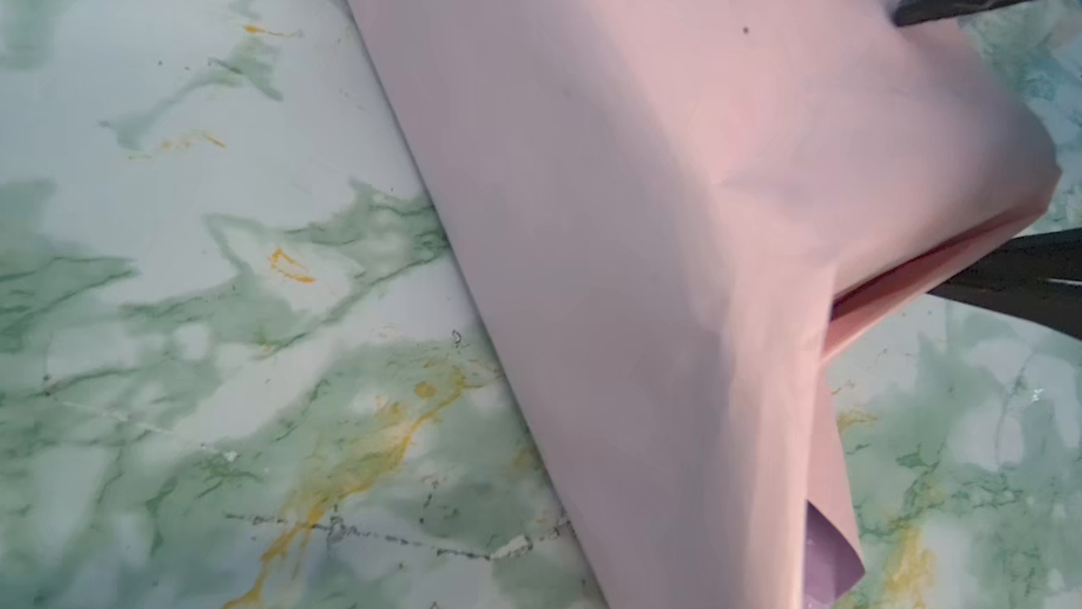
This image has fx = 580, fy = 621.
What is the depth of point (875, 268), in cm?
11.3
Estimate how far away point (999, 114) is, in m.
0.15
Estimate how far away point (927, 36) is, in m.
0.15
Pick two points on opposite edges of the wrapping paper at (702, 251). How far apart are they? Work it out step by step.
Real size ≈ 15.0 cm
Edge pixels: (494, 341), (1028, 111)
Size in pixels = √((1028 − 494)² + (341 − 111)²) = 581 px
